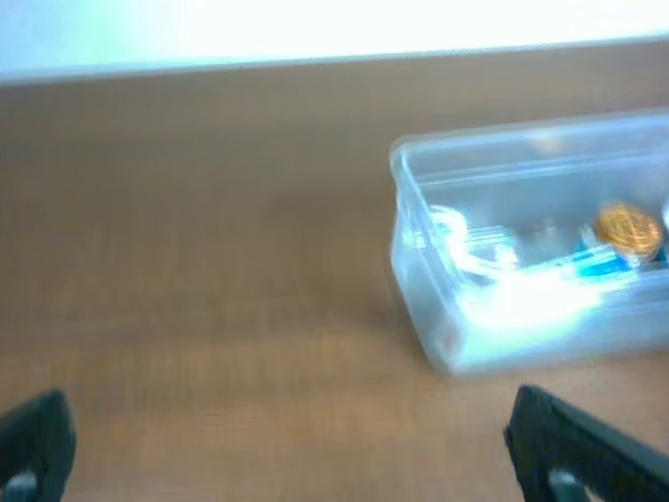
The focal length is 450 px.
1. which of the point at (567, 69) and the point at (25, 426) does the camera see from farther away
The point at (567, 69), I'd say.
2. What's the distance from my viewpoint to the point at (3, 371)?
About 28.2 centimetres from the camera.
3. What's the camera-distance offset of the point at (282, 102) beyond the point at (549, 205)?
15.3 centimetres, approximately.
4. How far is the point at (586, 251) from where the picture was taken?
About 33.9 centimetres.
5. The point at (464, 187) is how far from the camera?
Around 34.0 centimetres.
